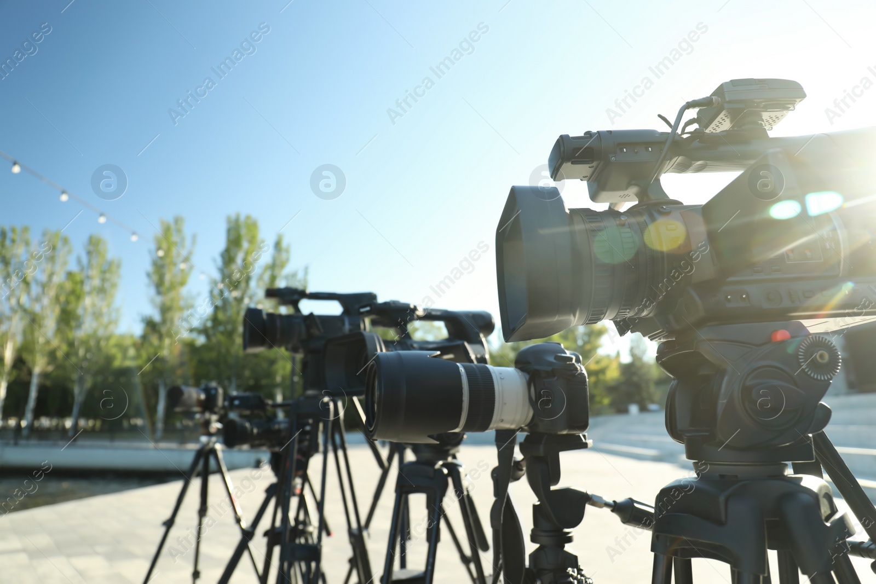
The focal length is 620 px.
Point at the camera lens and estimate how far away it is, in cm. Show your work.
Position in the image: (585, 262)
Edges: (497, 274), (696, 251)
Span in the image = √((696 − 497)² + (274 − 251)²) = 200 px
Real span ≈ 17.2 cm
Distance from the camera = focal length × real span ÷ span in the image = 620 × 17.2 ÷ 200 = 53.3 cm
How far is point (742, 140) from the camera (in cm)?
59.3
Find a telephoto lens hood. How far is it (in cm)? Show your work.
Position in the image: (534, 264)
Edges: (532, 186), (536, 337)
Span in the image = √((536 − 532)² + (337 − 186)²) = 151 px
Real span ≈ 12.6 cm
Distance from the camera = focal length × real span ÷ span in the image = 620 × 12.6 ÷ 151 = 51.7 cm
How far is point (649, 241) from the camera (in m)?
0.536
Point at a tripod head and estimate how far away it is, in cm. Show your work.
Position in the image: (748, 391)
Edges: (668, 400), (836, 374)
Span in the image = √((836 − 668)² + (400 − 374)²) = 170 px
Real span ≈ 13.7 cm
Distance from the camera = focal length × real span ÷ span in the image = 620 × 13.7 ÷ 170 = 50.0 cm
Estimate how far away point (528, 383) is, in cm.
64.3
